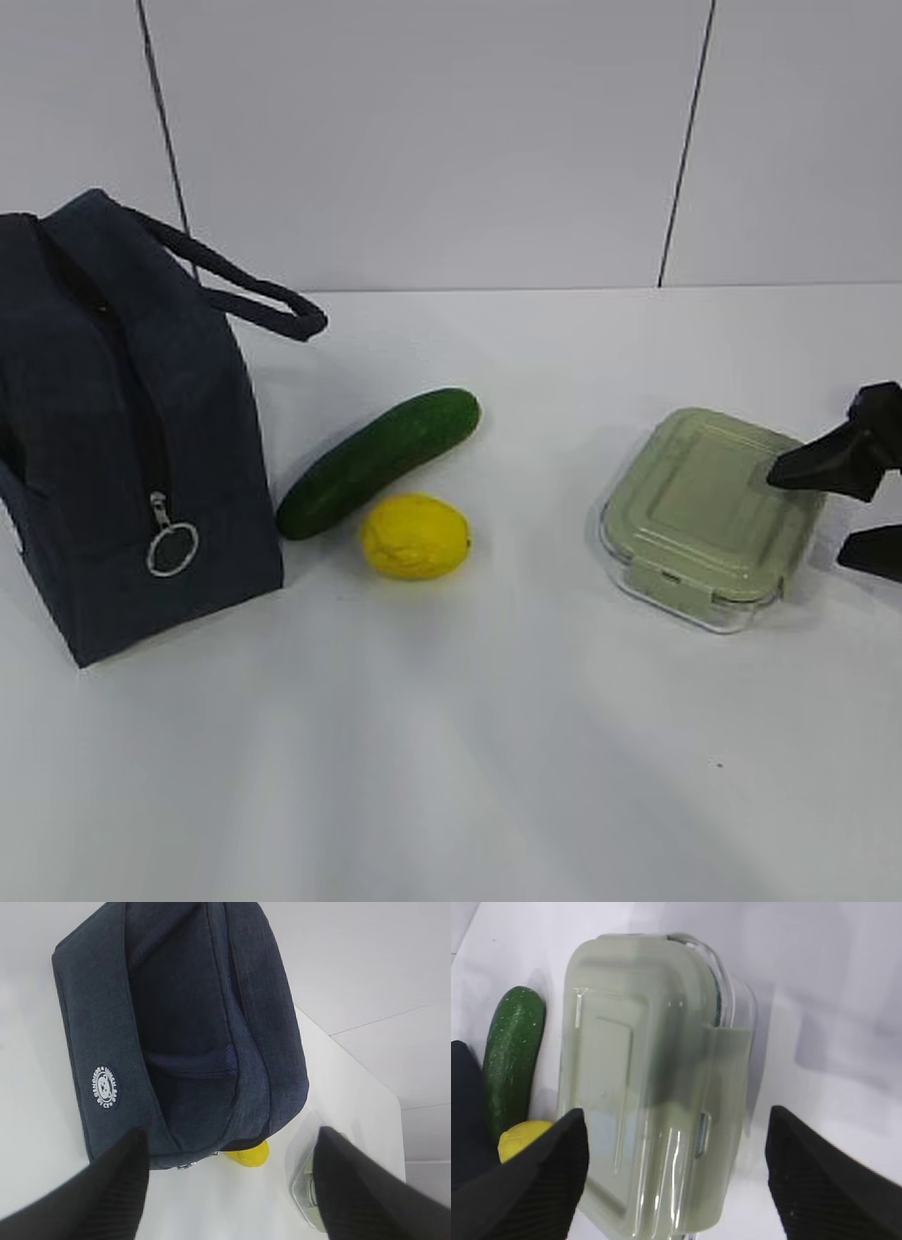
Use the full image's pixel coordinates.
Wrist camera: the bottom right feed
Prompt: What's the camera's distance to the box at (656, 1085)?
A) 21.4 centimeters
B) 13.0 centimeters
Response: B

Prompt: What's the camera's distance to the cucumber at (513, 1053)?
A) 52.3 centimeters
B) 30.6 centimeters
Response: B

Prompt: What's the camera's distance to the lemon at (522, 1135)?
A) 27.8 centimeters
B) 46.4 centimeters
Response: A

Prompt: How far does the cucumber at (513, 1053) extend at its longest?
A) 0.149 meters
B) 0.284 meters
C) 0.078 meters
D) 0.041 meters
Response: A

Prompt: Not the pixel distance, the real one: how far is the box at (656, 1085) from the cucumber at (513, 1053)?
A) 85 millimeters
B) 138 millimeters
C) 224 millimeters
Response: C

